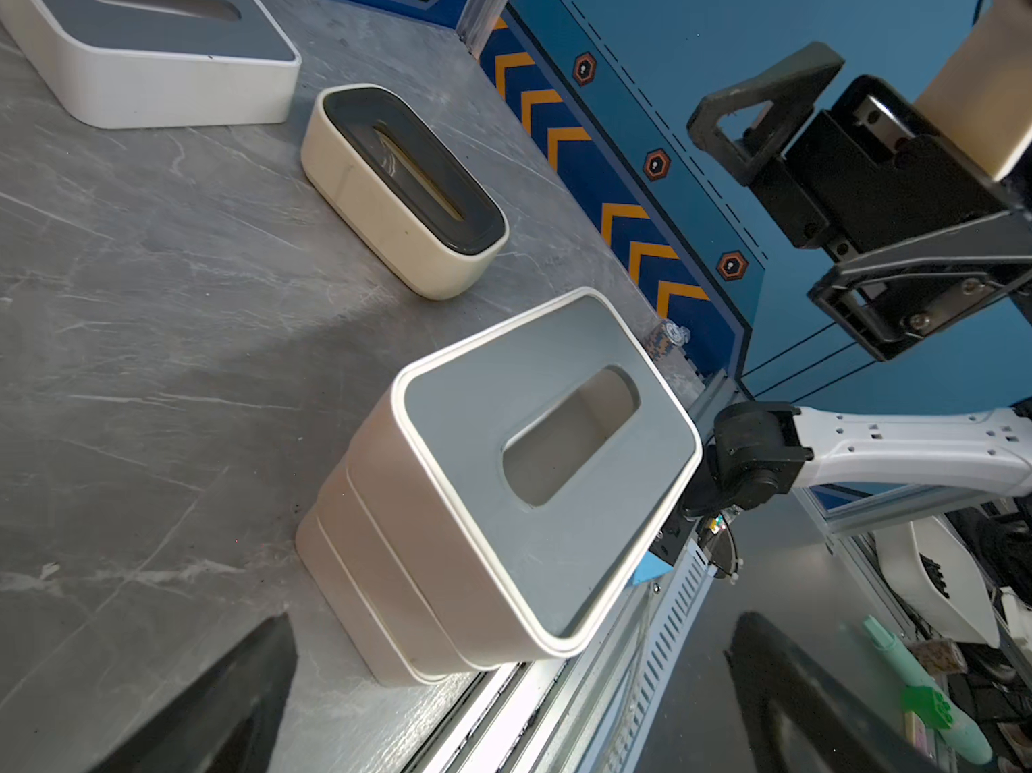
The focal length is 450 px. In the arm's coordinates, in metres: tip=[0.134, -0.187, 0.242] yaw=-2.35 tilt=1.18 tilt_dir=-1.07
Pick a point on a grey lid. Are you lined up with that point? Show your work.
Grey lid: at (479, 397)
Going straight down, the gripper lands at: (275, 696)
Gap right in the image ≈ 0.020 m
Gap up in the image ≈ 0.096 m
Image right, in the arm's axes = (cos(yaw), sin(yaw)) = (cos(-2.35), sin(-2.35)) = (-0.703, -0.711)
Image up, in the arm's axes = (-sin(yaw), cos(yaw)) = (0.711, -0.703)
Move = gap right * image right + gap up * image up = 0.020 * (-0.703, -0.711) + 0.096 * (0.711, -0.703) = (0.054, -0.082) m
New position = tip + move = (0.134, -0.187) + (0.054, -0.082) = (0.188, -0.269) m
Length of the move = sqrt(0.054^2 + (-0.082)^2) = 0.098 m
Lined up (within 0.02 m)? 0.098 >= 0.02, so no
